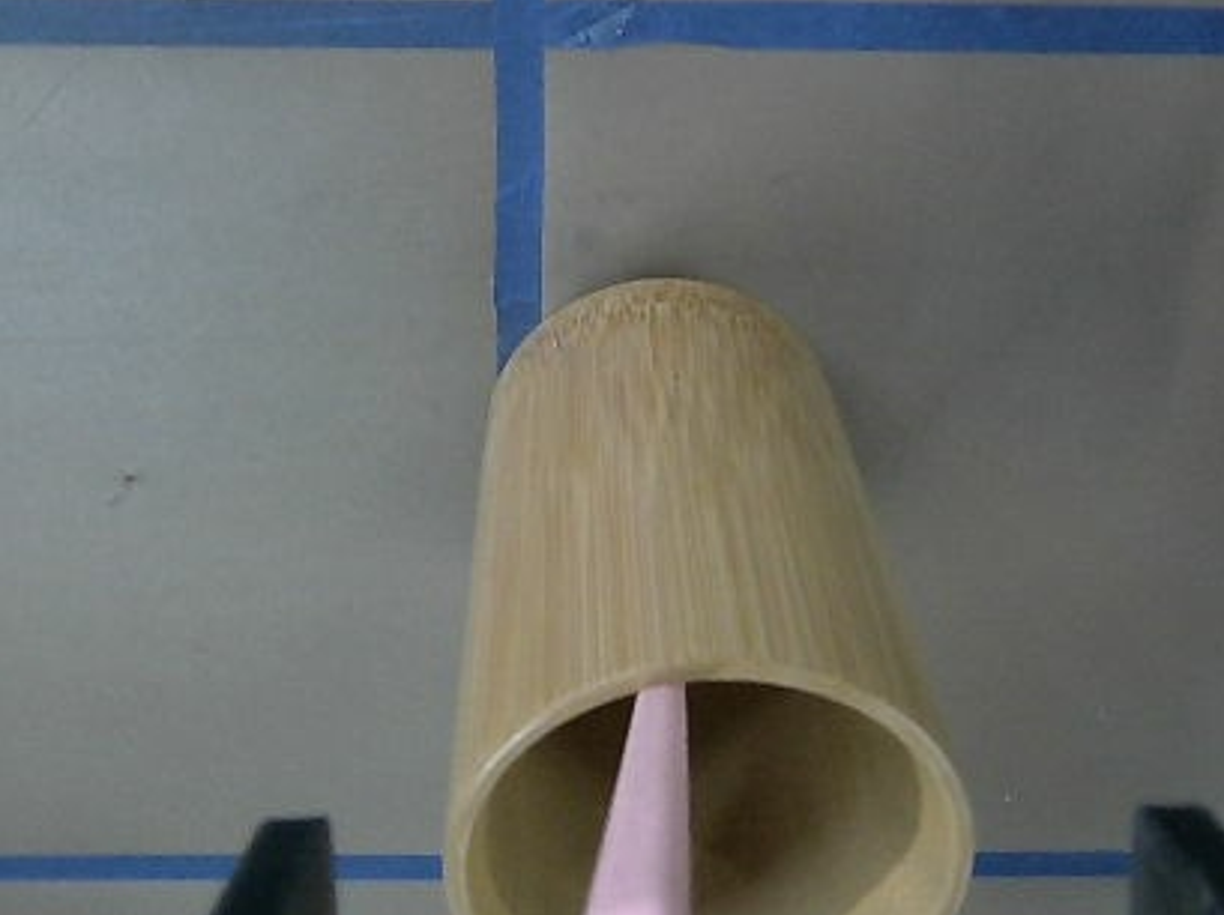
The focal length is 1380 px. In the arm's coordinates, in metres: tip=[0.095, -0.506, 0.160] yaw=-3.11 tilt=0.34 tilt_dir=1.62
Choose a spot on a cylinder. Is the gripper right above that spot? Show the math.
Cylinder: at (671, 512)
Going straight down, the gripper lands at: (698, 576)
Error right in the picture ≈ -0.003 m
Error up in the picture ≈ 0.000 m
Picture right, in the arm's axes = (cos(yaw), sin(yaw)) = (cos(-3.11), sin(-3.11)) = (-1.000, -0.032)
Picture up, in the arm's axes = (-sin(yaw), cos(yaw)) = (0.032, -1.000)
Move = error right · picture right + error up · picture up = -0.003 · (-1.000, -0.032) + 0.000 · (0.032, -1.000) = (0.003, 0.000) m
New position = tip + move = (0.095, -0.506) + (0.003, 0.000) = (0.098, -0.506) m
Distance to move = √(0.003² + 0.000²) = 0.003 m
Lined up (within 0.02 m)? 0.003 < 0.02, so yes
